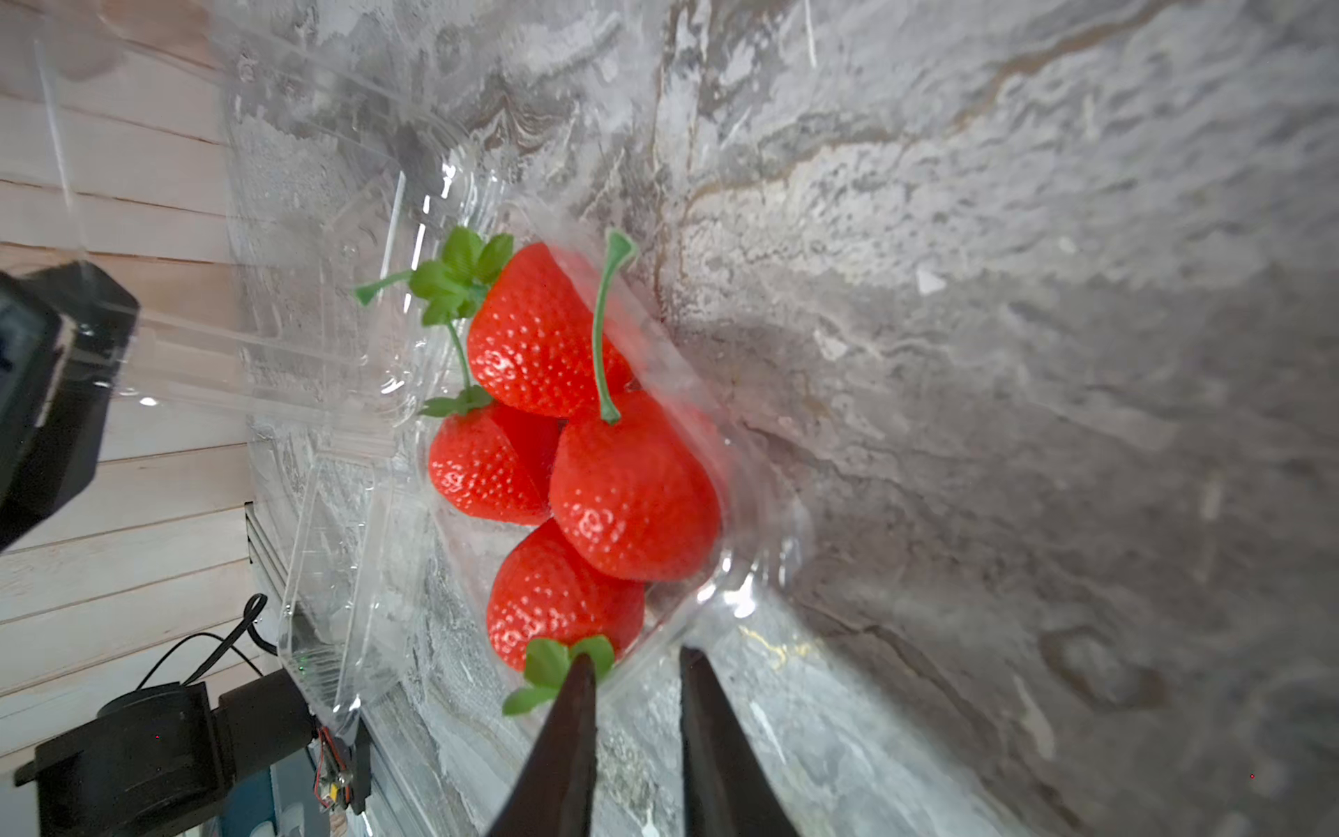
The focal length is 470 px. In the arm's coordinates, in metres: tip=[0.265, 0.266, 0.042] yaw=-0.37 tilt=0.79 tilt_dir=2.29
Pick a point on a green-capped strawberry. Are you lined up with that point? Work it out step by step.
Green-capped strawberry: pixel (532, 361)
Going straight down, the gripper lands at: (728, 615)
Gap right in the image ≈ -0.036 m
Gap up in the image ≈ 0.059 m
Image right, in the arm's axes = (cos(yaw), sin(yaw)) = (cos(-0.37), sin(-0.37)) = (0.932, -0.362)
Image up, in the arm's axes = (-sin(yaw), cos(yaw)) = (0.362, 0.932)
Move = gap right × image right + gap up × image up = -0.036 × (0.932, -0.362) + 0.059 × (0.362, 0.932) = (-0.012, 0.068) m
New position = tip + move = (0.265, 0.266) + (-0.012, 0.068) = (0.253, 0.334) m
Length of the move = √((-0.012)² + 0.068²) = 0.069 m
Lined up (within 0.02 m)? 0.069 ≥ 0.02, so no
